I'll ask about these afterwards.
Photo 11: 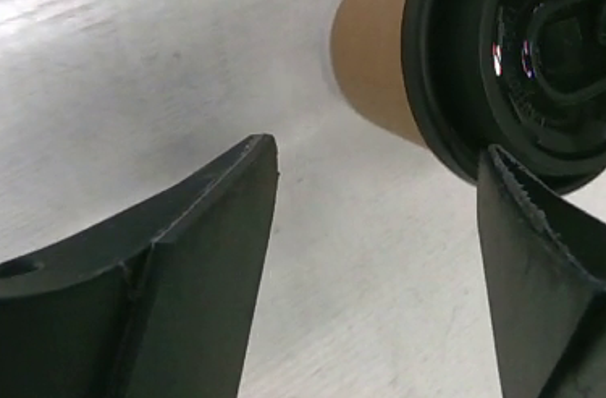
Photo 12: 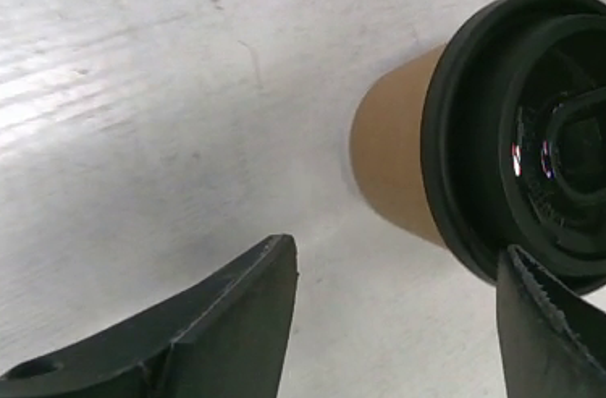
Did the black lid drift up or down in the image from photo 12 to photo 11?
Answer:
up
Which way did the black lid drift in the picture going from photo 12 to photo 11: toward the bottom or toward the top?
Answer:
toward the top
